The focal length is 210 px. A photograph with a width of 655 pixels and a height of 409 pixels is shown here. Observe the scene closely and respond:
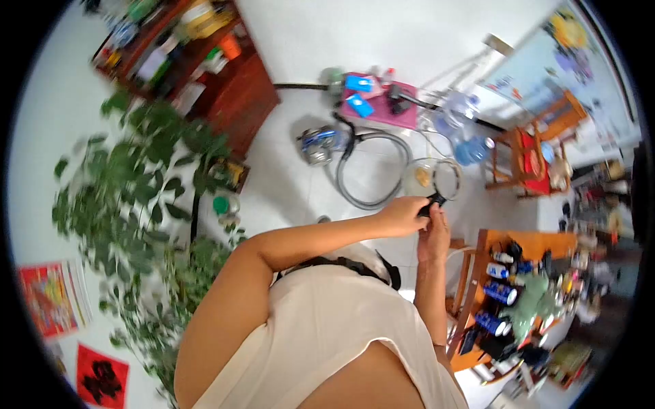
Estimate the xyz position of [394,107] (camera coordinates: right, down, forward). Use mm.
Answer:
(415, -535, 1189)

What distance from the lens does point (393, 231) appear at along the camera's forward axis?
347 millimetres

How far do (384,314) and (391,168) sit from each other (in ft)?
4.223

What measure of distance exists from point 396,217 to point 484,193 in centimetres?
150.7

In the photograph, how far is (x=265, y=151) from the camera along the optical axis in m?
1.457

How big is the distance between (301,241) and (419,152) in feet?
4.454

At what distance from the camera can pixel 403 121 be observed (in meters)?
1.254

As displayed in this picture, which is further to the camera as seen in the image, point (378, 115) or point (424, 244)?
point (378, 115)

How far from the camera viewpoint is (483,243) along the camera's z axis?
0.709m

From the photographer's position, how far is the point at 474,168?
53.29 inches

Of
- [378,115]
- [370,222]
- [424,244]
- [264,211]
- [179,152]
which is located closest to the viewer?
[370,222]

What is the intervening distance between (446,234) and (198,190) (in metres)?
1.664

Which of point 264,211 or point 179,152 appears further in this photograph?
point 264,211

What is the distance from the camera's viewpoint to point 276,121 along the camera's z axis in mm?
1435

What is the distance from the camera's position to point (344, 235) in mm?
338

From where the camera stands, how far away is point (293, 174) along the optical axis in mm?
1478

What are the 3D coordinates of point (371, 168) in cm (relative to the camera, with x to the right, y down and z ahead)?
(28.5, -16.3, 136.4)

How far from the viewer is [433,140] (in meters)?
1.458

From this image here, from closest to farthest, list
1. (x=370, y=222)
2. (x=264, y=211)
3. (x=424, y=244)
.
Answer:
(x=370, y=222) < (x=424, y=244) < (x=264, y=211)

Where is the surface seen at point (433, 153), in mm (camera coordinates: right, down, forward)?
(798, -307, 1431)

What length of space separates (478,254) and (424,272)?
609 mm

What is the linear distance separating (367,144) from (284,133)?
59.4cm

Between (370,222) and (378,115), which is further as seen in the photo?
(378,115)
